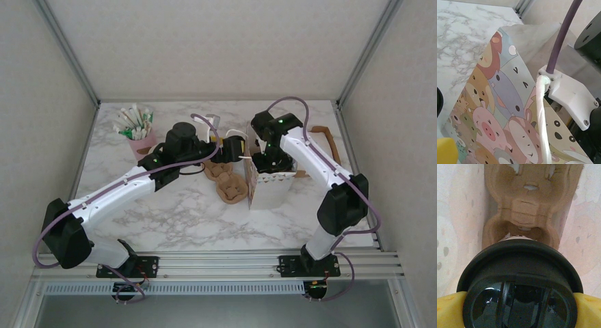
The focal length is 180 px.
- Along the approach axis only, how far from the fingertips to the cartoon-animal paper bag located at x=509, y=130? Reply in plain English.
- Approximately 8.4 cm.
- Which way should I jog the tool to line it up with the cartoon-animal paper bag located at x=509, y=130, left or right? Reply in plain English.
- Confirmed: left.
